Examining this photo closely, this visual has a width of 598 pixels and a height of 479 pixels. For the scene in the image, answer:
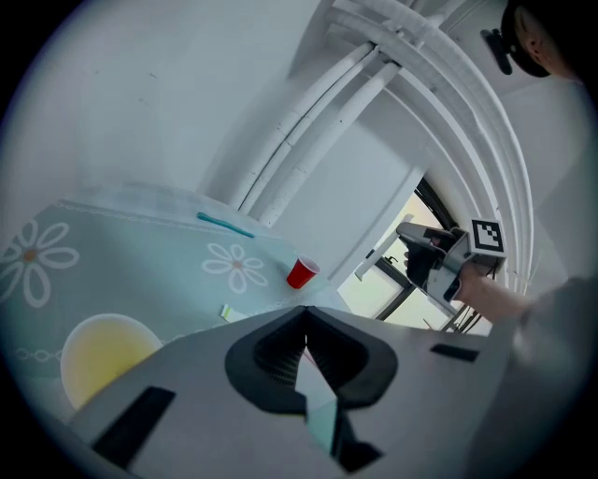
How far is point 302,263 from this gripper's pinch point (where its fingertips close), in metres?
0.246

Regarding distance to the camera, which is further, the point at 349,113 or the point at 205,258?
the point at 349,113

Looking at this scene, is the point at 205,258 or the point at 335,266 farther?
the point at 335,266

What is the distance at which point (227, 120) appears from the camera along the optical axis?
21.83 inches

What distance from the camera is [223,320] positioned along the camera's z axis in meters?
0.176

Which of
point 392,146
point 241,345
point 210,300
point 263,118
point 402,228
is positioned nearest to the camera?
point 241,345

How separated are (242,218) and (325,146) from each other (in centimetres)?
48.6

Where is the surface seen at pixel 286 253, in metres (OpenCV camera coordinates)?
(-0.055, 0.055, 0.544)

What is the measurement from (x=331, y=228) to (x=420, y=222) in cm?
107.8

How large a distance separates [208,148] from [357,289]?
1.646 meters

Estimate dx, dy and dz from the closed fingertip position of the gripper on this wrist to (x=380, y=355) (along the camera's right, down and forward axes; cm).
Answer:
(2.4, -0.7, -6.8)

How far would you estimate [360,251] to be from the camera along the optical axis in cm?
91.6

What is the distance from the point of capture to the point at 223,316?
17.8 cm

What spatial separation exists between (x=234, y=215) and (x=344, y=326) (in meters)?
0.556

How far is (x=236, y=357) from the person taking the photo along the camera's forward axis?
4.3 centimetres

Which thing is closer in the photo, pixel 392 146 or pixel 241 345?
pixel 241 345

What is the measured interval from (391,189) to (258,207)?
0.841 metres

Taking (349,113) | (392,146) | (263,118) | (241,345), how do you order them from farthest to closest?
1. (392,146)
2. (263,118)
3. (349,113)
4. (241,345)

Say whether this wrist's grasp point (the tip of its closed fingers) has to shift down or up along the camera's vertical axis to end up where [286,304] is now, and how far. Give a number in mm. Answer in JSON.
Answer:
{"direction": "down", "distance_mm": 92}

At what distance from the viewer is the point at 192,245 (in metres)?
0.250

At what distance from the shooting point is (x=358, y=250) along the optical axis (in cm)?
91.4

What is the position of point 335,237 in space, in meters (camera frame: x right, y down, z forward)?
(0.230, -0.011, 0.901)

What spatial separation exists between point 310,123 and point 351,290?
1416 mm

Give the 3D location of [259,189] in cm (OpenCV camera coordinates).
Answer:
(-19.3, -23.1, 62.6)

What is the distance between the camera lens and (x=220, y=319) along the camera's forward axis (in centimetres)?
17.4

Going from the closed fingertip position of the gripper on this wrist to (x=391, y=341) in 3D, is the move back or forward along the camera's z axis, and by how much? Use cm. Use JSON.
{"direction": "back", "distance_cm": 6.1}

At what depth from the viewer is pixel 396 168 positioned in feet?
2.536
